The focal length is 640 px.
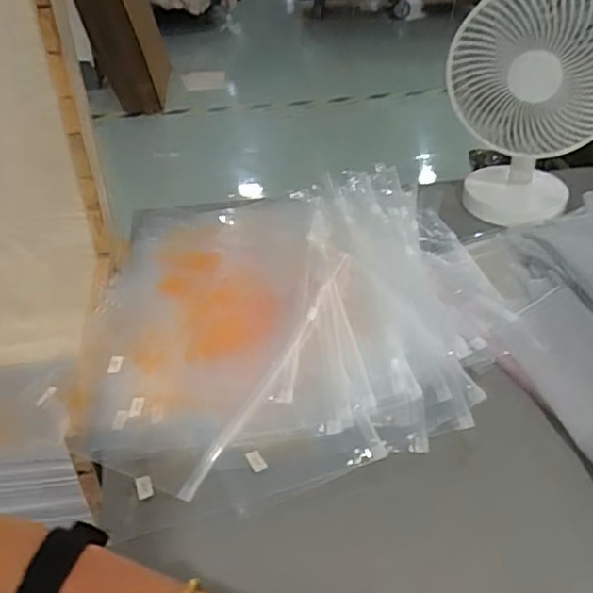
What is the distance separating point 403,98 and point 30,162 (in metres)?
2.299

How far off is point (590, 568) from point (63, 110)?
593 mm

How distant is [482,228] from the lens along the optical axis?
0.742 meters

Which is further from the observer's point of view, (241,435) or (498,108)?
(498,108)

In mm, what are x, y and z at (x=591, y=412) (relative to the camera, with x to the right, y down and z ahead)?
(231, 91, 489)

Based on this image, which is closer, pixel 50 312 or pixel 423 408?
pixel 423 408

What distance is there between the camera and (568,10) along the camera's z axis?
0.633 meters

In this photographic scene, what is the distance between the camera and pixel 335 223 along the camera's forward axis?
2.230 feet

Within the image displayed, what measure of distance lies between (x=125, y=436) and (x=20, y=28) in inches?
14.45

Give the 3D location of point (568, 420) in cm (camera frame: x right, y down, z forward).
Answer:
(21.7, 9.9, 50.0)

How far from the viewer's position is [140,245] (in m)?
0.718

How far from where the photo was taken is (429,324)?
1.893 feet

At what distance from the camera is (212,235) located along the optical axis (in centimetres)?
71.3

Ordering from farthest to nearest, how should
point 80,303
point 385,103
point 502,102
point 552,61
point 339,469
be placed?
point 385,103
point 80,303
point 502,102
point 552,61
point 339,469

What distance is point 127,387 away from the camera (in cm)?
54.7

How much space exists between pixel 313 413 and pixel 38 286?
17.31 inches

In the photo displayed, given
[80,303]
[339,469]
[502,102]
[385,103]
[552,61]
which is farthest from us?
[385,103]

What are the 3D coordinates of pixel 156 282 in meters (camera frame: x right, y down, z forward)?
(-0.145, -0.015, 0.665)

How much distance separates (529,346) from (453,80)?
1.061ft

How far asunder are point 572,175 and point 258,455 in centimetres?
56.5

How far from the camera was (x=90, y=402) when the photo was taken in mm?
545

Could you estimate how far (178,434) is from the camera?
1.650 feet

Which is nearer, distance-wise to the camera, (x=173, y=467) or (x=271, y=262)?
(x=173, y=467)
